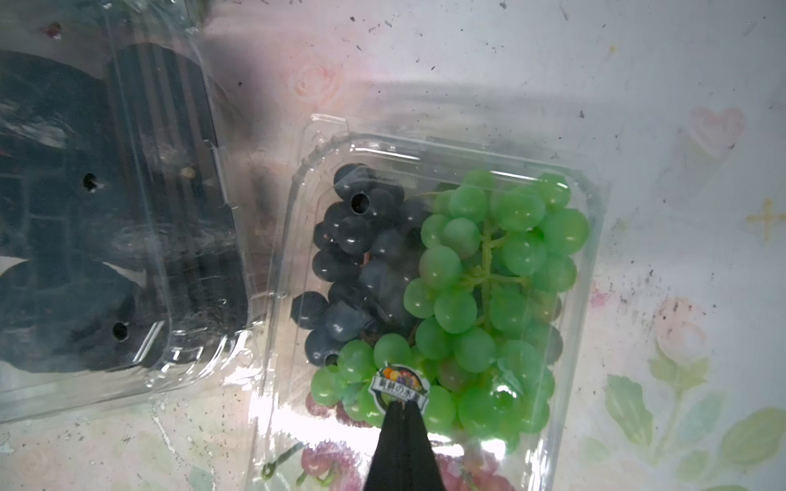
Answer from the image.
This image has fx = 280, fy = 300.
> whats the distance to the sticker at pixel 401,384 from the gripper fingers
0.7 in
